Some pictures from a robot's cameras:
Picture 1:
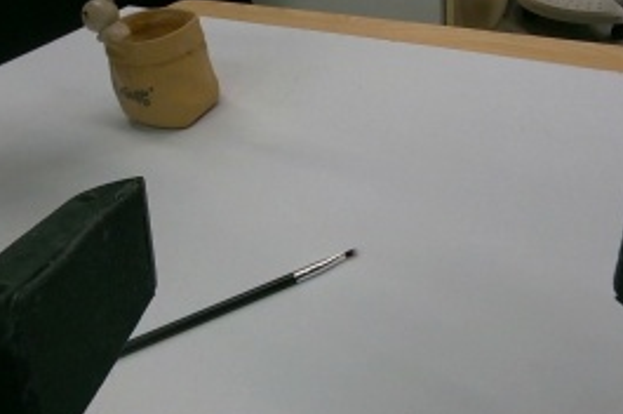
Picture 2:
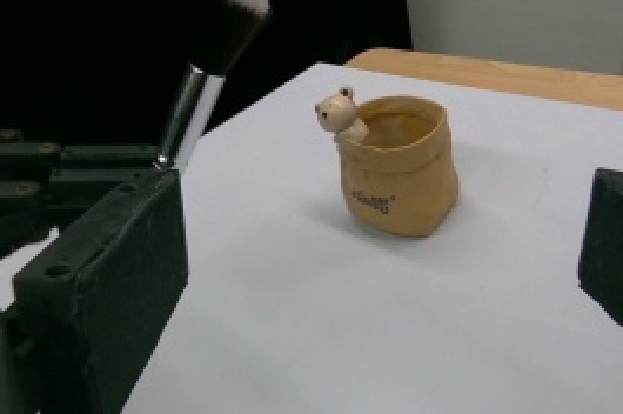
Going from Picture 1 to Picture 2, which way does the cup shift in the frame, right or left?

Right.

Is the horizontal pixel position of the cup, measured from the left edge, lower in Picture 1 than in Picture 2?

Yes.

